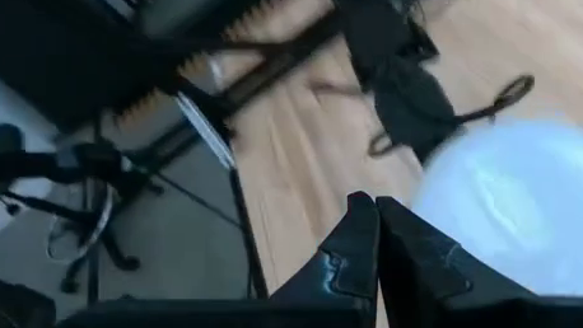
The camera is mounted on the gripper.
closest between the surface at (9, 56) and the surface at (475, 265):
The surface at (475, 265).
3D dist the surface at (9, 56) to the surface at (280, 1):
7.0 feet.
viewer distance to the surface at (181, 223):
6.4 feet.
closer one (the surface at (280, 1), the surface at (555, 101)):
The surface at (555, 101).
